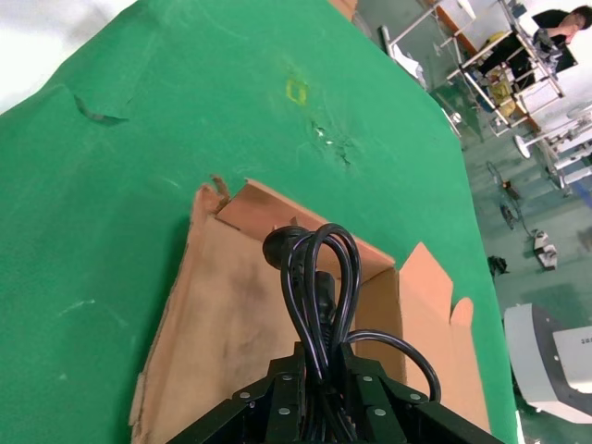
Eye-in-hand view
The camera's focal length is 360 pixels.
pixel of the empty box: column 223, row 315
